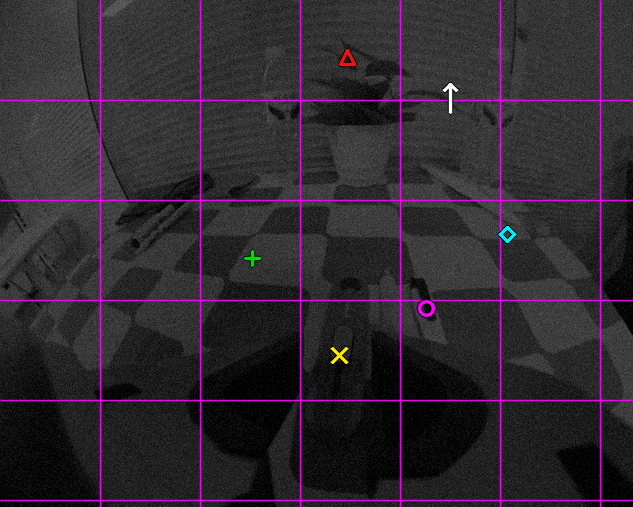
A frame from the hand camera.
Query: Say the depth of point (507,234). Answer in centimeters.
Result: Roughly 17.4 centimeters.
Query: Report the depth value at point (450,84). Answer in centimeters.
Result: Roughly 25.1 centimeters.
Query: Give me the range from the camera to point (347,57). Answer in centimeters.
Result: Roughly 23.4 centimeters.
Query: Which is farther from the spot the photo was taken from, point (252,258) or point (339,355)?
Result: Point (252,258).
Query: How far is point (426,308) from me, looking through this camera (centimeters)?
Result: Roughly 12.2 centimeters.
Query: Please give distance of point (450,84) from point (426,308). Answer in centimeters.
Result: Roughly 44.1 centimeters.
